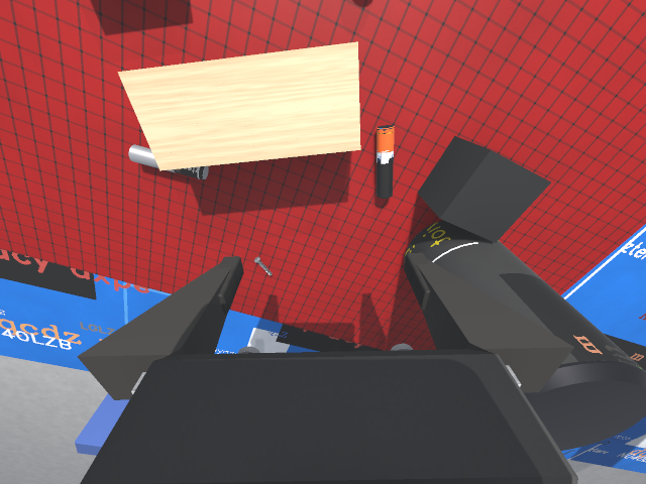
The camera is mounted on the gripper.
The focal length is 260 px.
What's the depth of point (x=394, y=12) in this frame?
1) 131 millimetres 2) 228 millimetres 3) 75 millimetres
1
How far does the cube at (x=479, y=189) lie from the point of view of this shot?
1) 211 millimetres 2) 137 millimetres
2
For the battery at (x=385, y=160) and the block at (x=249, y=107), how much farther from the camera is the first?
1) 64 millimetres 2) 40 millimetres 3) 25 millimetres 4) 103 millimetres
2
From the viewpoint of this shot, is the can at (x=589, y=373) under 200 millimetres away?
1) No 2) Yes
2
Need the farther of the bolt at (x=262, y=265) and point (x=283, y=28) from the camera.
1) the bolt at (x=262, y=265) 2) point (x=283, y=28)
1
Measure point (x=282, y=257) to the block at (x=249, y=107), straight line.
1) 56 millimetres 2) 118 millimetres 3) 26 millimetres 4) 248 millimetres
2
